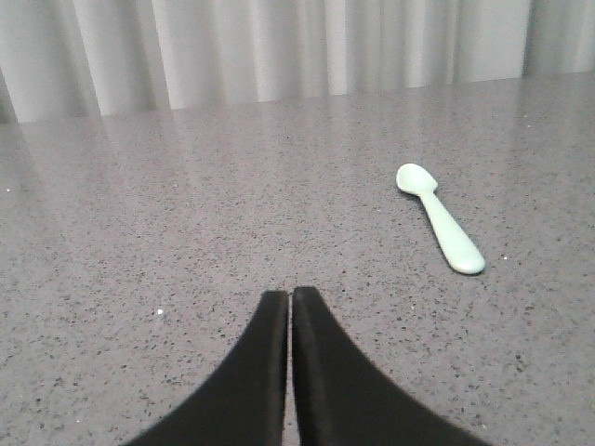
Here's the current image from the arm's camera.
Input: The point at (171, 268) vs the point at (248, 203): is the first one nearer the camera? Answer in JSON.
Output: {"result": true}
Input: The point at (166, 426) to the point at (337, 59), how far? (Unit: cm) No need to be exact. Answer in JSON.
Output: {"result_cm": 73}
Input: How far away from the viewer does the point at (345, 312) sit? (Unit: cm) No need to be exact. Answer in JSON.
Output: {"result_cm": 27}
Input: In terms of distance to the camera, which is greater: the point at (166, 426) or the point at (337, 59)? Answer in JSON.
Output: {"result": "point at (337, 59)"}
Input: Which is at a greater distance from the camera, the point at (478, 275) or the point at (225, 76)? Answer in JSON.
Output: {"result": "point at (225, 76)"}
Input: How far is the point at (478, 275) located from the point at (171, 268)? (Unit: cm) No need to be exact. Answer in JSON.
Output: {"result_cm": 21}
